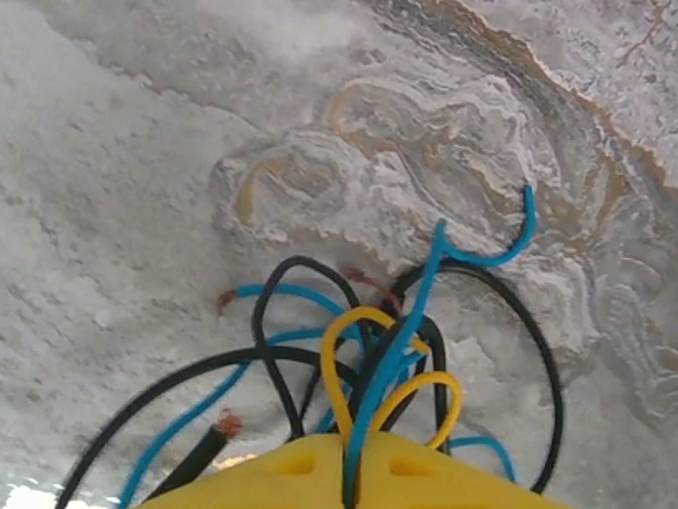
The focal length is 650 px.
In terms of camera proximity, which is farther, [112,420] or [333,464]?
[112,420]

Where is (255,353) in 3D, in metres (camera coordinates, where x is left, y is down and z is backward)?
(0.018, 0.021, -0.138)

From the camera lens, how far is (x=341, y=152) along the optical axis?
0.14 meters

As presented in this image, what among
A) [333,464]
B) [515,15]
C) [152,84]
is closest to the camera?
[333,464]

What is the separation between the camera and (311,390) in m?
0.14

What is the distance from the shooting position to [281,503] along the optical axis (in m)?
0.07

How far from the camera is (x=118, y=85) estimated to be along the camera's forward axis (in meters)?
0.12

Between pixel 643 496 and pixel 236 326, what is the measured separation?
12.6cm

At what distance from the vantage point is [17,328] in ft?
0.41

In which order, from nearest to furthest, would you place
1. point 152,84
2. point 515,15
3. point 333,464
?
1. point 333,464
2. point 152,84
3. point 515,15

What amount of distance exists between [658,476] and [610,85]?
0.354ft

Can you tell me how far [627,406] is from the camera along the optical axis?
17.4 centimetres

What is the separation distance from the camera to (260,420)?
0.14 m

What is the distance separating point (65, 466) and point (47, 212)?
1.99 inches

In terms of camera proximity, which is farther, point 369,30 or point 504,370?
point 504,370

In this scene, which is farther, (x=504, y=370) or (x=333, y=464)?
(x=504, y=370)

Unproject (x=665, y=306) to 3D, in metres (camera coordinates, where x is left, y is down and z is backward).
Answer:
(-0.087, 0.014, -0.173)

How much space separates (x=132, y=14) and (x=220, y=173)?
0.03m

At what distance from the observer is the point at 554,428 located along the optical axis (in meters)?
0.17

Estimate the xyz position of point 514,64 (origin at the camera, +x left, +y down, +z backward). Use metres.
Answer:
(-0.040, -0.044, -0.148)

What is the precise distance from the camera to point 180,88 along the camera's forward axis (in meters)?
0.13

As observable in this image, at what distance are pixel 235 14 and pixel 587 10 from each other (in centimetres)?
8.4

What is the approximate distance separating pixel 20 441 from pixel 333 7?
10.6 centimetres
